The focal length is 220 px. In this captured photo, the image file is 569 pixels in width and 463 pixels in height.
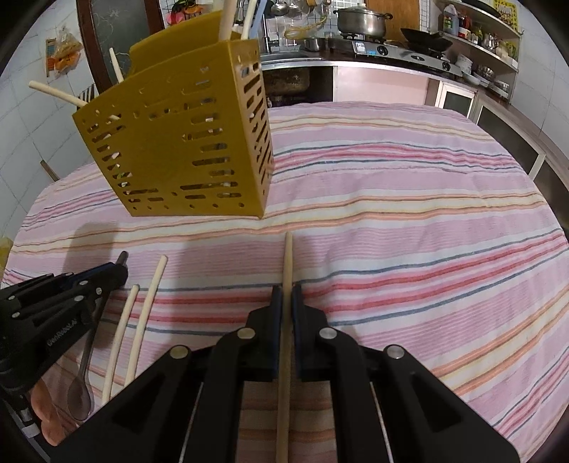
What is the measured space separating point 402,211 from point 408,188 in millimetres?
32

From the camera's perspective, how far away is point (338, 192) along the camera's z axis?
0.578 feet

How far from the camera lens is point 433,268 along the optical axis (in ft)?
0.416

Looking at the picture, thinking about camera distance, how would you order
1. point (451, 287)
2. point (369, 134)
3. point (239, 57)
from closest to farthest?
point (239, 57)
point (451, 287)
point (369, 134)

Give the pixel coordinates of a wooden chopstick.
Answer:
(286, 320)

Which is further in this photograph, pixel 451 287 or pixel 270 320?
pixel 451 287

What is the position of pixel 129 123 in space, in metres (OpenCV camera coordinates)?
(-0.108, -0.077, 0.109)

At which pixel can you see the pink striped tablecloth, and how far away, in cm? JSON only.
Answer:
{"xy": [408, 213], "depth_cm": 15.6}

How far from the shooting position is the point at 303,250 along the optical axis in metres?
0.147

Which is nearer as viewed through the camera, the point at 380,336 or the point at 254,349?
the point at 254,349

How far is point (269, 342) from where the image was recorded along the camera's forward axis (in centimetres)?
7.5

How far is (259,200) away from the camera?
0.163m

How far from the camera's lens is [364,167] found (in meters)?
0.193

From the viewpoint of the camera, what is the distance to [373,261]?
0.136m

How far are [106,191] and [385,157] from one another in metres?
0.357

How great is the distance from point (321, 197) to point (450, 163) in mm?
173

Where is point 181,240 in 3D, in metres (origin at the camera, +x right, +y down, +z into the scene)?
(-0.084, 0.005, 0.164)

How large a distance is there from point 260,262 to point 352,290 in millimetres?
62

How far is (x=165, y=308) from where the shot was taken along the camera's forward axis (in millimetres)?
128
